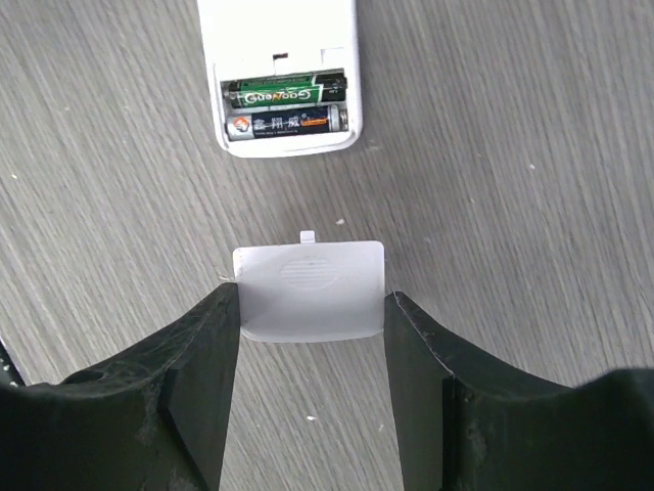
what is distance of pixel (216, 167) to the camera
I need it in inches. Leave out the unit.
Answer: 7.1
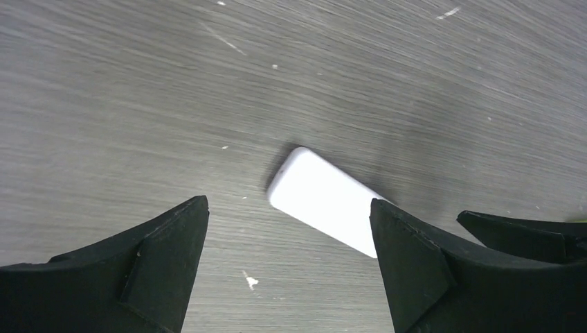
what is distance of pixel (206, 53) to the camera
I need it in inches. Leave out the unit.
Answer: 8.4
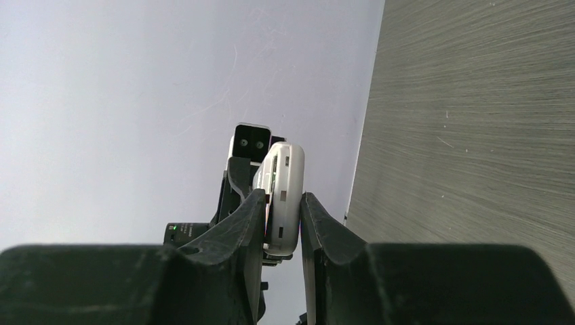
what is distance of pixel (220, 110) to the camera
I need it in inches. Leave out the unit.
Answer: 26.0
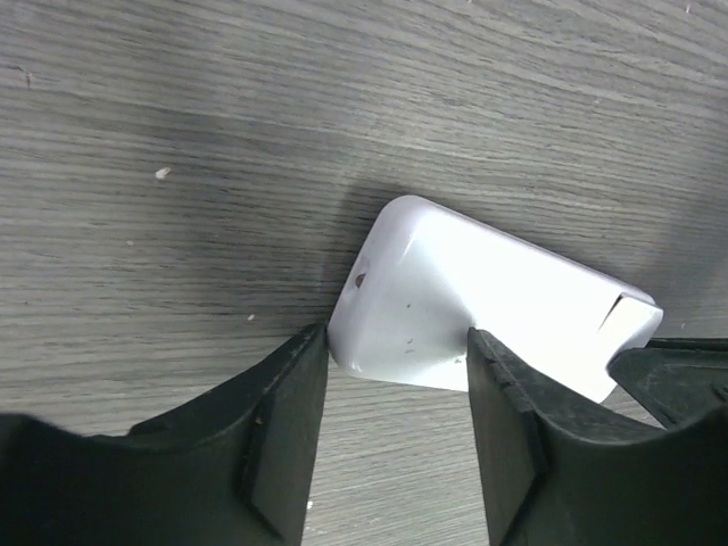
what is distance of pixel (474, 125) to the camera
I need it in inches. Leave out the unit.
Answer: 5.6
